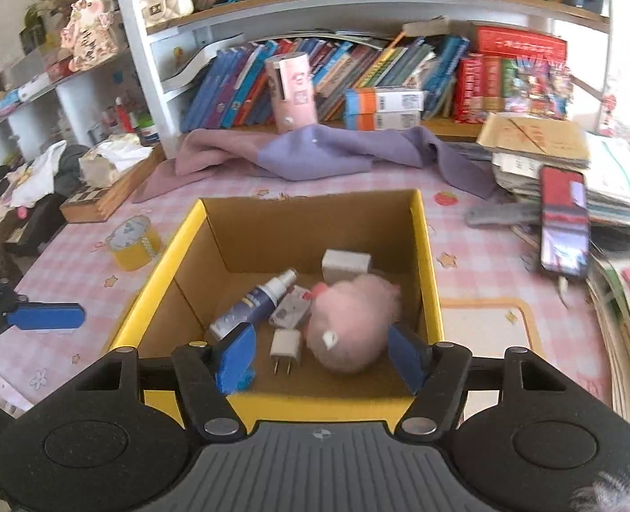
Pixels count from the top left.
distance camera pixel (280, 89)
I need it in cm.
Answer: Close to 57.2 cm.
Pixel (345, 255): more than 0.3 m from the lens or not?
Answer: Yep.
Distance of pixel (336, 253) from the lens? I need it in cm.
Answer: Depth: 37.6 cm.
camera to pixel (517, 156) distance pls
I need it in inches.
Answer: Around 16.3 in.
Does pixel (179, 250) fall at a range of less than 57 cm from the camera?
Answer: Yep.
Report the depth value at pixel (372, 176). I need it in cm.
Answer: Estimated at 57.4 cm.
